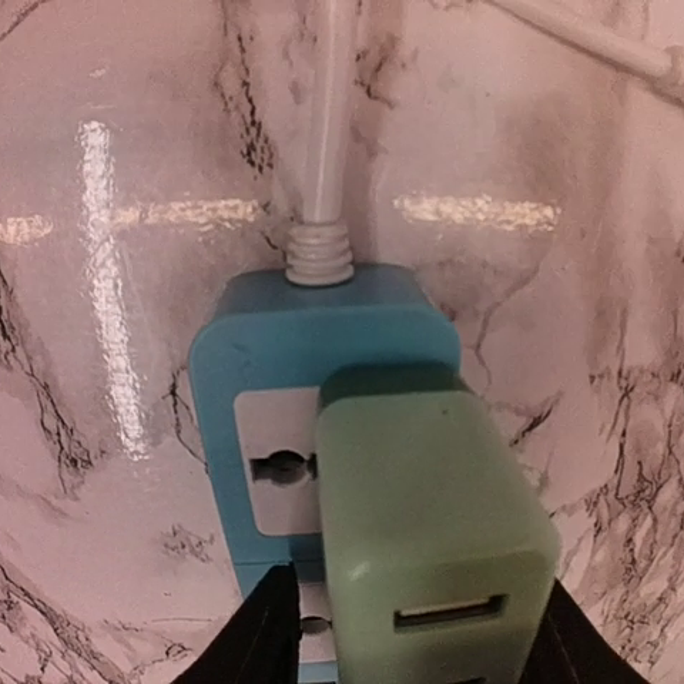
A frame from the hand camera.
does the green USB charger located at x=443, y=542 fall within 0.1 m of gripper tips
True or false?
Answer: true
